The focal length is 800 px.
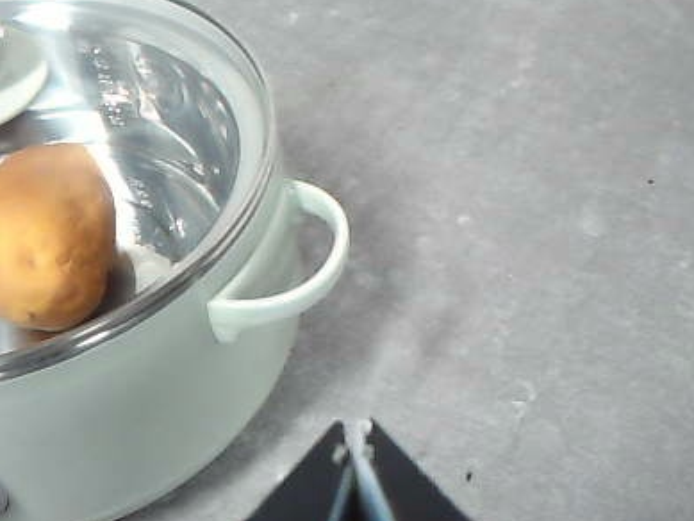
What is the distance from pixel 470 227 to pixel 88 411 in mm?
271

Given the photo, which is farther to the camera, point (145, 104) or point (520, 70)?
point (520, 70)

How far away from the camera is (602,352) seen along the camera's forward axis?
16.65 inches

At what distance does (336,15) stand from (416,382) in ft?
1.119

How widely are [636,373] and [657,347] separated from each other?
23 millimetres

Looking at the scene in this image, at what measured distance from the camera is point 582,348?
1.394ft

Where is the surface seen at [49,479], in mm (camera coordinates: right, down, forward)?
(-110, 81, 297)

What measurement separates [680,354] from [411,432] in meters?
0.150

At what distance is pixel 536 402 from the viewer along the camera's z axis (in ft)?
1.324

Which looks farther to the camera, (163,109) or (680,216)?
(680,216)

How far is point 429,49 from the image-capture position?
0.605 metres

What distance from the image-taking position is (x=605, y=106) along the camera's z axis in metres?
0.557

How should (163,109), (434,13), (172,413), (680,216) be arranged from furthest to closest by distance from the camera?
(434,13) → (680,216) → (163,109) → (172,413)

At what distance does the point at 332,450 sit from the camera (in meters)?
0.116

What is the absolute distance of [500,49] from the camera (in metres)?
0.603

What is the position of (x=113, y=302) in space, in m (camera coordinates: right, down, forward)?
(-0.112, 0.020, 0.385)

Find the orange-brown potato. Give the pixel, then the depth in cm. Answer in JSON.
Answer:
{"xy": [38, 238], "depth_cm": 34.1}

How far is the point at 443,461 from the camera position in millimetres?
383
